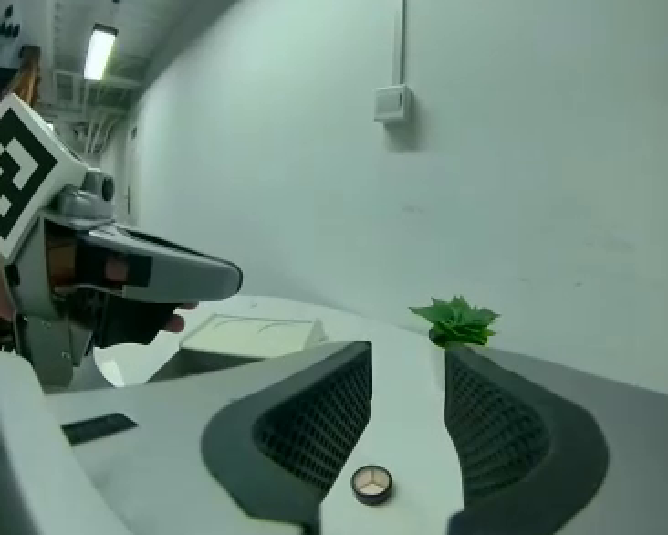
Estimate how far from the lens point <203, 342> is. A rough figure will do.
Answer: Approximately 55 centimetres.
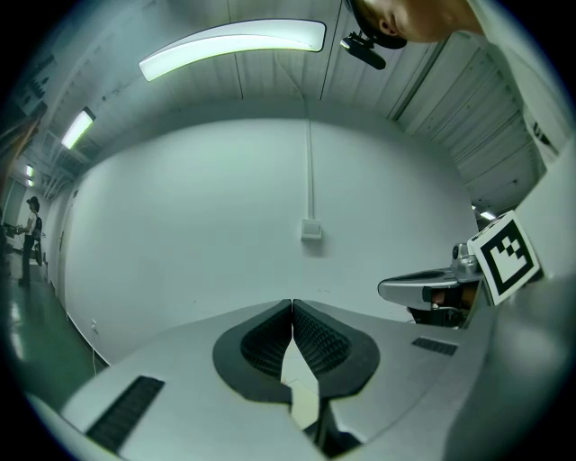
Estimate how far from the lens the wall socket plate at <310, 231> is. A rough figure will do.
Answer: Approximately 58 centimetres.
